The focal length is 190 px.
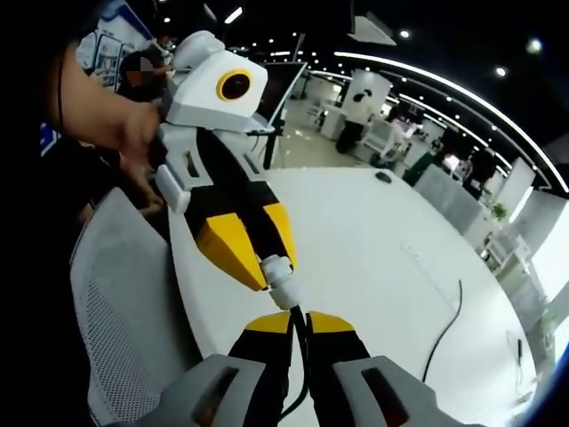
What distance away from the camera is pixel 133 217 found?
238 millimetres

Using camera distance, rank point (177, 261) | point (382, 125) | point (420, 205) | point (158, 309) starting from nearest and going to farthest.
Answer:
1. point (158, 309)
2. point (177, 261)
3. point (420, 205)
4. point (382, 125)

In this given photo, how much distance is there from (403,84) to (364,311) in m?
6.36

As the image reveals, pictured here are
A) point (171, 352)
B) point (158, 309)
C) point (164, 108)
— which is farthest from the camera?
point (158, 309)

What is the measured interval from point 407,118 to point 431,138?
92.11 inches

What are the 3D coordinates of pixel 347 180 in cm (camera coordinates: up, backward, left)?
(17.2, -74.7, -22.5)

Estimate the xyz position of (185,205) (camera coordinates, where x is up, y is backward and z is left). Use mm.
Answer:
(9, -92, 59)

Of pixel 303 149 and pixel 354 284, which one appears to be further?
pixel 303 149

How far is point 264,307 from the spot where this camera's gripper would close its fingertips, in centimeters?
19.2

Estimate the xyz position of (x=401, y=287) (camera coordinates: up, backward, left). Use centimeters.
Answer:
(-16.3, -38.9, -26.7)

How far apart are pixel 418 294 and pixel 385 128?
2751 mm

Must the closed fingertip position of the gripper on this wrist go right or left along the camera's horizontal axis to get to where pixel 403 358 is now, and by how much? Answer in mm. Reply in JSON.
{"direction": "right", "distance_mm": 214}

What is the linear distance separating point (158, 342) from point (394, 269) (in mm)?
529

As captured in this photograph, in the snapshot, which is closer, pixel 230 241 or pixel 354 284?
pixel 230 241

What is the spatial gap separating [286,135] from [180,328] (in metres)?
3.66

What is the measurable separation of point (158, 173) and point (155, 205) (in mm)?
697

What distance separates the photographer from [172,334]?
0.21 m

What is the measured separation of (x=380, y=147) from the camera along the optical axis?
8.179ft

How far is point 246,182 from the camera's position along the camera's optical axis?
120 mm

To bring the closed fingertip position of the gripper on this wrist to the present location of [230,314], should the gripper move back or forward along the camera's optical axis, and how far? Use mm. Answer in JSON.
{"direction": "forward", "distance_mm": 140}

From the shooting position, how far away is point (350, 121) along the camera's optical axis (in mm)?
2967

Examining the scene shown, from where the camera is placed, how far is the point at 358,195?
673 millimetres

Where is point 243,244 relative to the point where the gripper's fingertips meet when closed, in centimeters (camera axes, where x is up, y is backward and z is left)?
(5.0, 2.7, 3.1)

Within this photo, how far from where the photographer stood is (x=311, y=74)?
4441mm

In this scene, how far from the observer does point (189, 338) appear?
0.22m

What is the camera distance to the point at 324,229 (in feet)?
1.56

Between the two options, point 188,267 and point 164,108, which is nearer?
point 164,108
